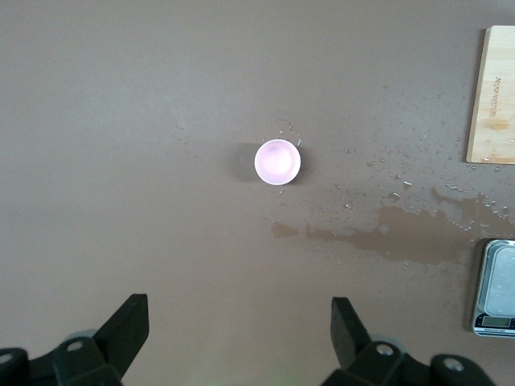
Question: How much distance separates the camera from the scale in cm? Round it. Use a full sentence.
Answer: The distance between the camera and the scale comes out to 61 cm.

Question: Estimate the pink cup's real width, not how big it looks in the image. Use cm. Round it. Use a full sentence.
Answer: Side to side, the width of the pink cup is about 8 cm.

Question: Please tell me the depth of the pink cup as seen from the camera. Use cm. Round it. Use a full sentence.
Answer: In this image, the depth of the pink cup is roughly 55 cm.

